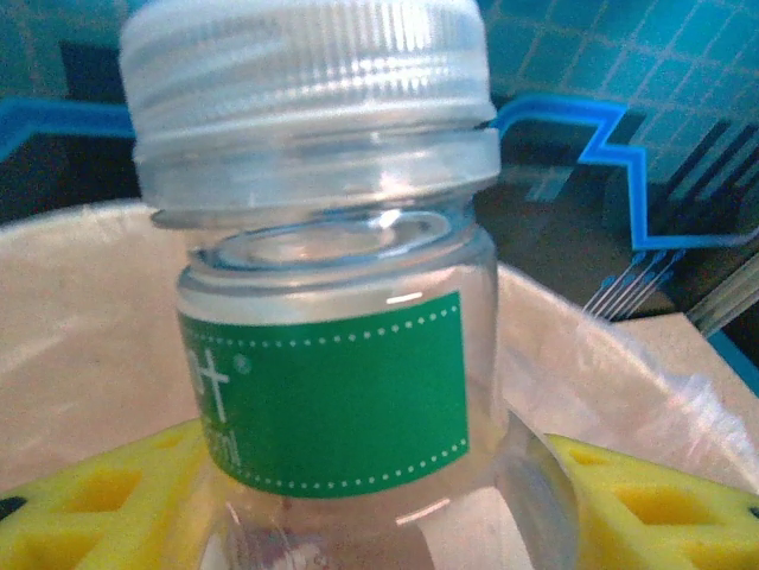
Prompt: In this picture, how far from the camera is the green label at (333, 409)? Answer in cm. Number only.
Response: 6.3

Prompt: What does the green label at (333, 409) measure lengthwise? Answer in cm. Number only.
Response: 4.2

